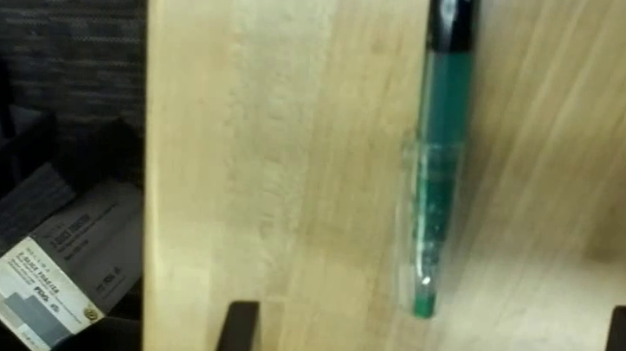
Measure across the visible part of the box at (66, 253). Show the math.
True size: about 20.2 cm
Opposite edges: (42, 224), (111, 308)
Size in the image = sqrt((111 - 42)^2 + (308 - 224)^2) = 109 px
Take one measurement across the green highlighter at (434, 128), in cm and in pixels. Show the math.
True size: about 1.2 cm
Opposite edges: (417, 126), (465, 133)
Size in the image = sqrt((465 - 417)^2 + (133 - 126)^2) = 49 px
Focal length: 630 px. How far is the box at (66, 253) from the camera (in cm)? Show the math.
Depth = focal length * true size / size in the image = 630 * 20.2 / 109 = 116.8 cm
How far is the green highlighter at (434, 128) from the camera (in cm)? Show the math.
Depth = focal length * true size / size in the image = 630 * 1.2 / 49 = 15.4 cm
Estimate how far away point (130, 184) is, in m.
1.416
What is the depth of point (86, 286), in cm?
120.7
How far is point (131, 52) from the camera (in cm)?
128.6
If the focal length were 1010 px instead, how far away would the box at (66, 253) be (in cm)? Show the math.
Depth = focal length * true size / size in the image = 1010 * 20.2 / 109 = 187.2 cm
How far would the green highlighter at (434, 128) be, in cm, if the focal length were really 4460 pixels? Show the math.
Depth = focal length * true size / size in the image = 4460 * 1.2 / 49 = 109.2 cm
